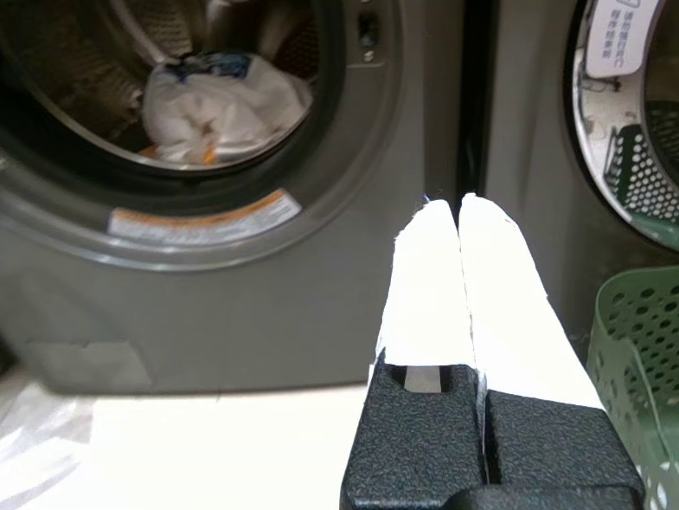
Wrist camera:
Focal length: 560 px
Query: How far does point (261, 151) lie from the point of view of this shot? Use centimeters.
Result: 76.2 cm
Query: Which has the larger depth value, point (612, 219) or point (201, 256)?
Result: point (201, 256)
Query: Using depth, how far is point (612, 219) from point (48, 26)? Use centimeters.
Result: 81.6 cm
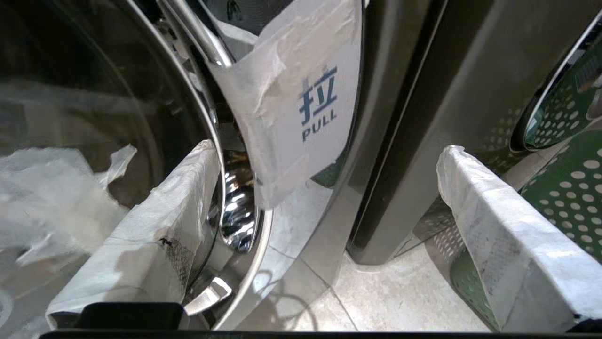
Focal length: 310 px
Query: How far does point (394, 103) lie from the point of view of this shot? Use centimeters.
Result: 26.0 cm
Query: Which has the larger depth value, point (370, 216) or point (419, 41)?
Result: point (370, 216)
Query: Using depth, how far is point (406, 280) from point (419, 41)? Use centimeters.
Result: 56.0 cm
